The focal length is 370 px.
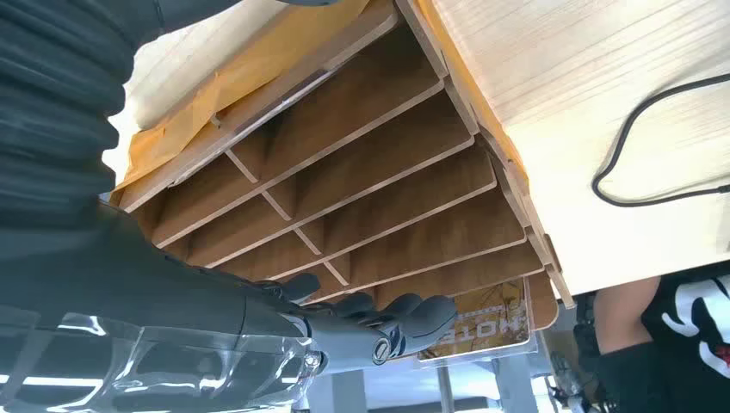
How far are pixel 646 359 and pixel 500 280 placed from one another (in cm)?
66.6

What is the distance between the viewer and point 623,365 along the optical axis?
648 mm

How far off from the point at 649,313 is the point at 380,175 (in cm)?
72.4

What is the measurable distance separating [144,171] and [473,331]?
0.599 feet

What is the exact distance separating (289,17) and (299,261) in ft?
0.387

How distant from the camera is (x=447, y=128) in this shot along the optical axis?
0.483 ft

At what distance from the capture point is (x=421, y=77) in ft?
0.445

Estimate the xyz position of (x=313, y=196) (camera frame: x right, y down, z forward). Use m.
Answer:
(-0.023, -0.007, 0.174)

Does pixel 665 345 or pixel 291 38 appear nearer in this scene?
pixel 291 38

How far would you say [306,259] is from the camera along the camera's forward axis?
18.8 centimetres

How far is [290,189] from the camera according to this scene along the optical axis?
0.181 meters

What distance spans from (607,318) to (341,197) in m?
0.686

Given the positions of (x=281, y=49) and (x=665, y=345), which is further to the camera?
(x=665, y=345)

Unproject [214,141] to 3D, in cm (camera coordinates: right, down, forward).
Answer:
(-6.4, -3.0, 16.0)

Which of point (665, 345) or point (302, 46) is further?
point (665, 345)

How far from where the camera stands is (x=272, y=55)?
6.45 inches

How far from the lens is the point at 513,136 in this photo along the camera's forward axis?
0.845 ft

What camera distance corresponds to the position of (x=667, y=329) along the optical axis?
2.053 ft

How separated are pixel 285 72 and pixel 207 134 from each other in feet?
0.162

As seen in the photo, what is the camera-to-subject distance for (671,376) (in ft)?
1.991

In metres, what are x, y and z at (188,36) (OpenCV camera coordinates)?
(-0.090, -0.090, 0.189)
